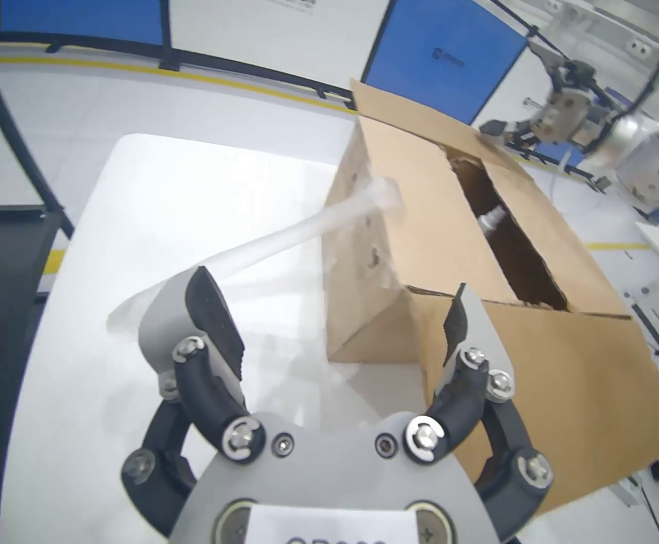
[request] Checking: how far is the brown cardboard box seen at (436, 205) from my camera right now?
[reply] Roughly 22.6 centimetres from the viewpoint.
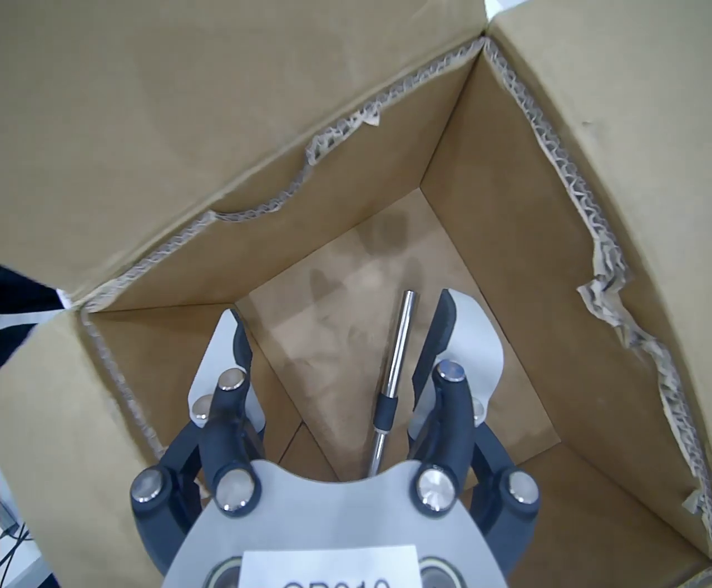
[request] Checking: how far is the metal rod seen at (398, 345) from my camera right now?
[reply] Roughly 25.3 centimetres from the viewpoint.
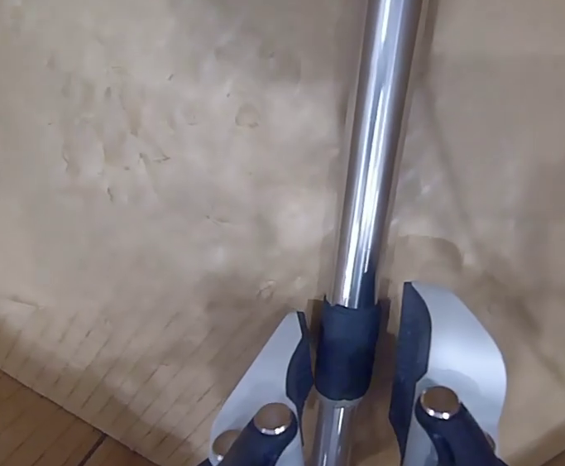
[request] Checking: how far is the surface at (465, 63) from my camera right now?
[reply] Roughly 10.8 centimetres from the viewpoint.
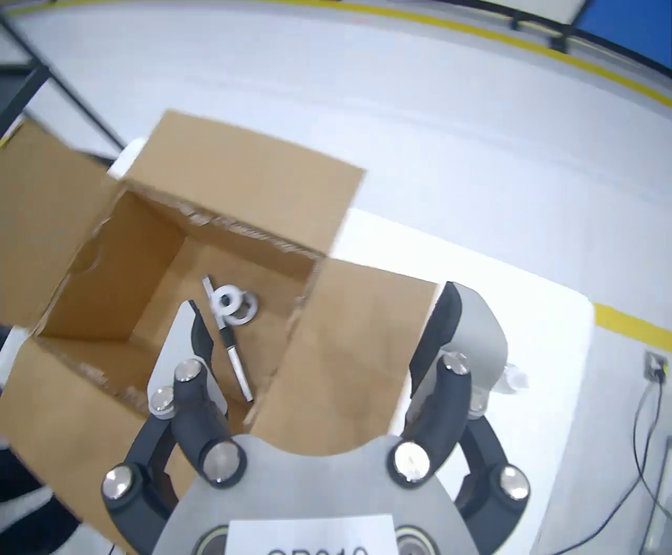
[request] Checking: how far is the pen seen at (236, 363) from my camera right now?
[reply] Roughly 39.2 centimetres from the viewpoint.
